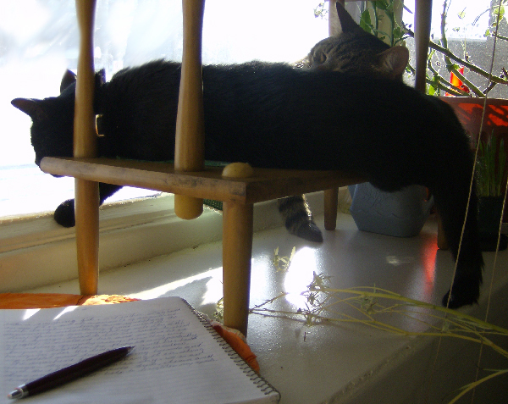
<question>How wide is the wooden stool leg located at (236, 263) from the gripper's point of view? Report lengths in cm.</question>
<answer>2.7</answer>
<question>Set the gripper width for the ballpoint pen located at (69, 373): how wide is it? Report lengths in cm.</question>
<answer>1.2</answer>
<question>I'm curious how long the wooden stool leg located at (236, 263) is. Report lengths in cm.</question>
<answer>12.6</answer>
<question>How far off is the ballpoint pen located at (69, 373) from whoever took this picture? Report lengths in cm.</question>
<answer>54.9</answer>
